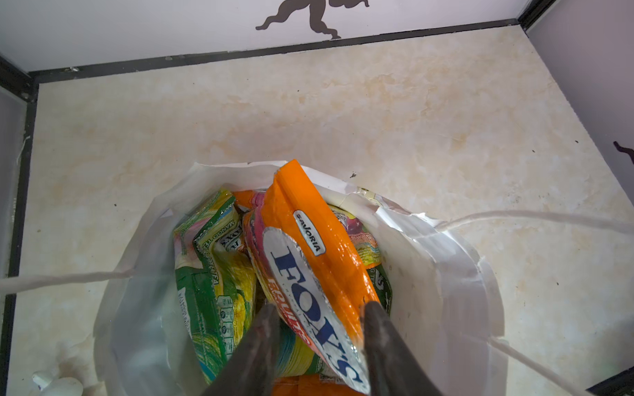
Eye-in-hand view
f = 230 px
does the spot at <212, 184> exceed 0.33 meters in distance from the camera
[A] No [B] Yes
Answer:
A
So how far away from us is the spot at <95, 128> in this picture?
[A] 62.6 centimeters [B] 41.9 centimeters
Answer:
B
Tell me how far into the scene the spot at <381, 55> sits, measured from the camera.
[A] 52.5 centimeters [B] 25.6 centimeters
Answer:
A
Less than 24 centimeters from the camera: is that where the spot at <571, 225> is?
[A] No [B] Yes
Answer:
A
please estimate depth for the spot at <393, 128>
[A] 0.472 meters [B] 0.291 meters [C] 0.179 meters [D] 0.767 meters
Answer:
A
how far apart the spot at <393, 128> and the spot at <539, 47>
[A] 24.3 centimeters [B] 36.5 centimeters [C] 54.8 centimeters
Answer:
C
